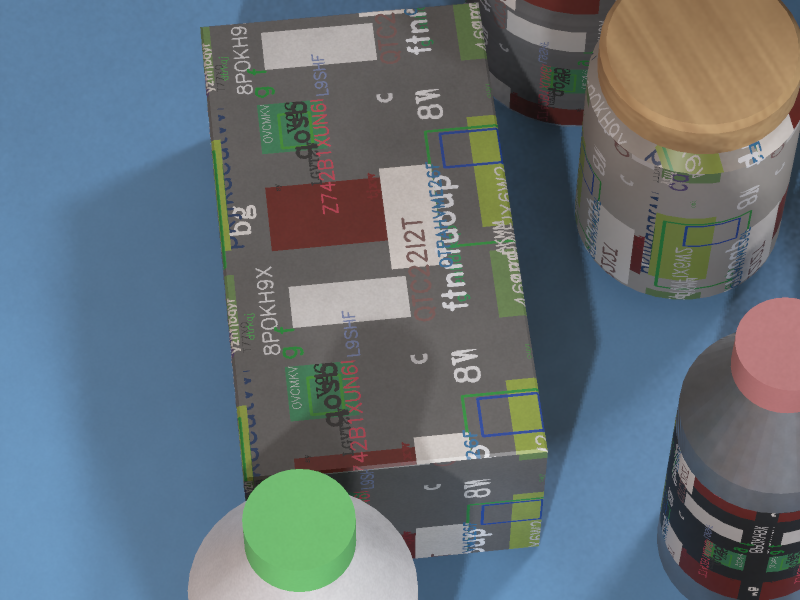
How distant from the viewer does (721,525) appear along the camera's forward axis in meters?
0.897

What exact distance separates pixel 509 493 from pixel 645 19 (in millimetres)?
151

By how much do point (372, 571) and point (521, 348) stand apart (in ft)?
0.391

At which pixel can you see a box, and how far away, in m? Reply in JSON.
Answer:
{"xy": [377, 271], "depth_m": 0.934}

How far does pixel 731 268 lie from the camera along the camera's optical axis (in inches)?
38.86

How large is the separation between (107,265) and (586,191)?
16.1cm

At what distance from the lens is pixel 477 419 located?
2.978 feet

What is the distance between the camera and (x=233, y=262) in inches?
36.83

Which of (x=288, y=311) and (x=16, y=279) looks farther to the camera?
(x=16, y=279)

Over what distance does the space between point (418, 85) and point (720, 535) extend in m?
0.177

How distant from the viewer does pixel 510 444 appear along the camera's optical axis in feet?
2.964

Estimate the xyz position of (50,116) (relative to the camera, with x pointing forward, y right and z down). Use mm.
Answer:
(1041, -119, -62)

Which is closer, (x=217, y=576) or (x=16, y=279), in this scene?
(x=217, y=576)

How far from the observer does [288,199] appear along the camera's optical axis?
0.947m

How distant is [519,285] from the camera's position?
93.2cm

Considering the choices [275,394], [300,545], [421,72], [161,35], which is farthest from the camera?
[161,35]

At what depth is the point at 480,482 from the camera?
3.003 feet

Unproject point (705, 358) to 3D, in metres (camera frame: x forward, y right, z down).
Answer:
(0.887, 0.089, 0.017)
